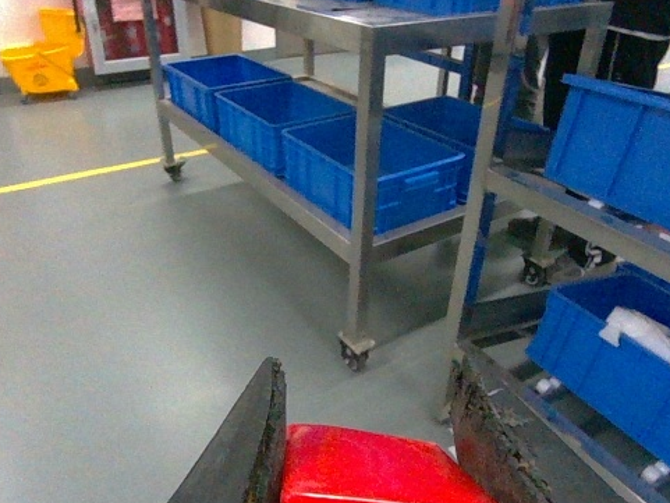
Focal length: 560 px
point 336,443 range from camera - 0.09 m
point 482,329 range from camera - 1.31 m
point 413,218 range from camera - 1.46 m
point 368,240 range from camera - 1.34 m
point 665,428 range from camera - 0.99 m
